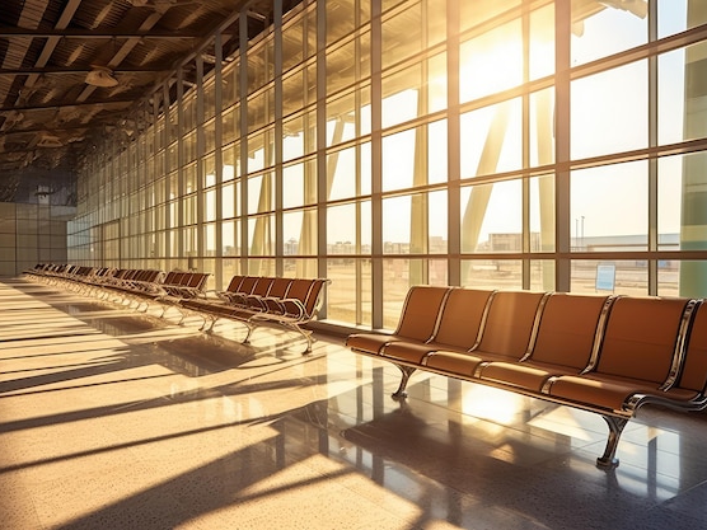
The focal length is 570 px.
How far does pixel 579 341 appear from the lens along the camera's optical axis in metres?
3.60

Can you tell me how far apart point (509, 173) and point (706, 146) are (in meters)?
1.87

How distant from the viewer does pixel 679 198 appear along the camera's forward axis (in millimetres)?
5032

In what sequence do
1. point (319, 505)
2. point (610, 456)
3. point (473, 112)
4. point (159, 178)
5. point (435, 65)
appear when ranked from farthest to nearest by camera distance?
point (159, 178), point (435, 65), point (473, 112), point (610, 456), point (319, 505)

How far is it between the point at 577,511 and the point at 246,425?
2.11 m

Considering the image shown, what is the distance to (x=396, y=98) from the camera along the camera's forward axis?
8.30 m

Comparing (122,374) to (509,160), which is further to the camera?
(509,160)

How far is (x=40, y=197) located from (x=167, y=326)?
94.0 feet

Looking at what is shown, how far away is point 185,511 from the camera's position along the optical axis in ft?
7.98

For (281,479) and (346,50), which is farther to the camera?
(346,50)

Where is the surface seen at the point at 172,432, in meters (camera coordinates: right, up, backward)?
(-1.13, -1.05, -3.57)

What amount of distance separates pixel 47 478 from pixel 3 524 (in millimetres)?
507

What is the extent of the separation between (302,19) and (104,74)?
5.22 meters

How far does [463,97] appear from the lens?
21.1ft

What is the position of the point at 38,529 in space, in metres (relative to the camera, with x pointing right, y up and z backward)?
(-1.25, -1.05, -2.28)

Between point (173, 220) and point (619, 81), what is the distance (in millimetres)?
14045

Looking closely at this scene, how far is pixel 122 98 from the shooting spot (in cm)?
1908

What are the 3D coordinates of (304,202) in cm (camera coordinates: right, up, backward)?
(-93, 119, -1084)

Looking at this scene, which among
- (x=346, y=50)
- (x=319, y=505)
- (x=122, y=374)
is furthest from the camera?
(x=346, y=50)

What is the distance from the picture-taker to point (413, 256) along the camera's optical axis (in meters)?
7.05

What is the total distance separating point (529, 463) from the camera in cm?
300

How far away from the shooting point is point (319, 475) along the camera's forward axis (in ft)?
9.28

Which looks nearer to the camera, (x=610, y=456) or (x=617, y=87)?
(x=610, y=456)
